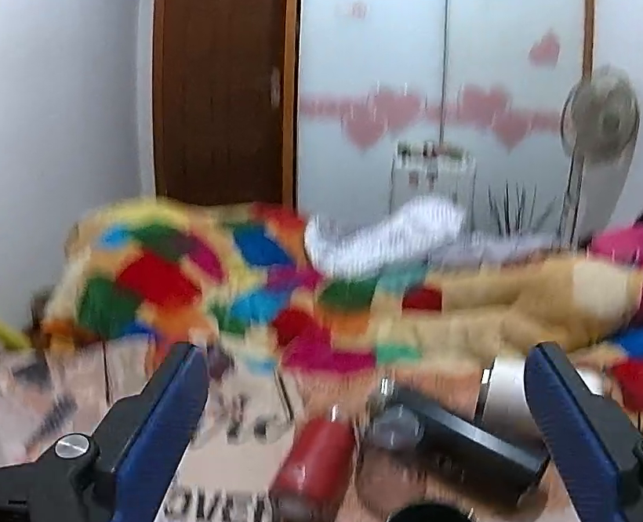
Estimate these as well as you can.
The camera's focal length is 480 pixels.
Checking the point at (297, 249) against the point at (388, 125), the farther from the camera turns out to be the point at (388, 125).
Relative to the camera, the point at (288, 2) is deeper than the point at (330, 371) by 1.2 meters.
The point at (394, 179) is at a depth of 2.0 meters.
